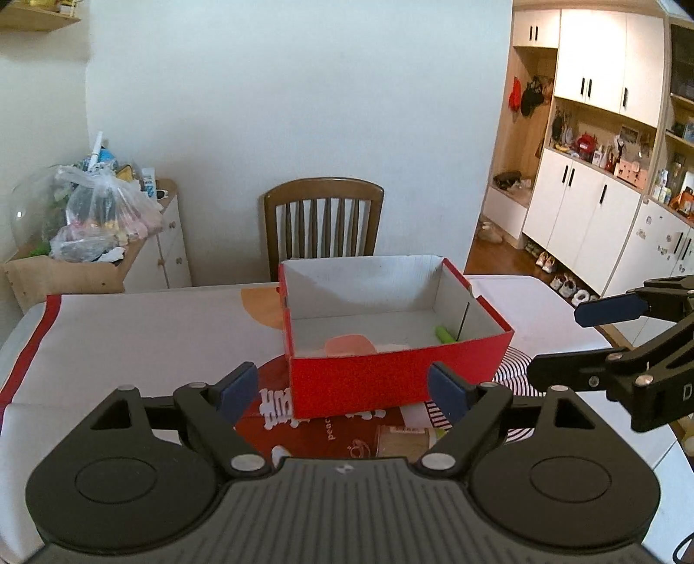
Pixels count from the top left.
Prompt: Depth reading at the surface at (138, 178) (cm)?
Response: 80.9cm.

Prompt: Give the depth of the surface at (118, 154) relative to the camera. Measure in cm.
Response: 87.9cm.

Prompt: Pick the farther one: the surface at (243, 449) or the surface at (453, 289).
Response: The surface at (453, 289).

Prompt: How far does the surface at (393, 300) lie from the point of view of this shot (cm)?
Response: 55.5cm.

